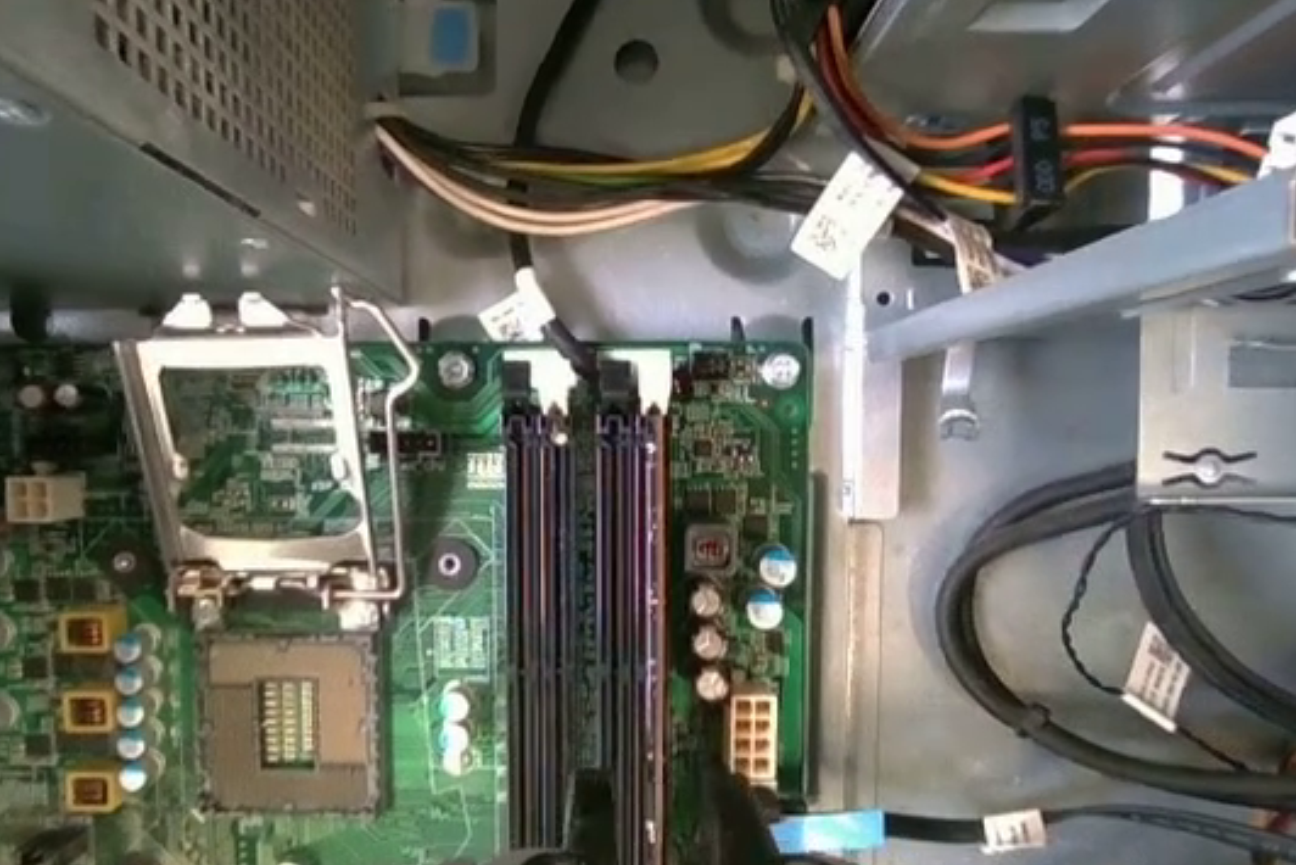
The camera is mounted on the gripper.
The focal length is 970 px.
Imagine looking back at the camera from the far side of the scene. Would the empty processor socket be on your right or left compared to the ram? right
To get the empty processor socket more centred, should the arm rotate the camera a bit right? no
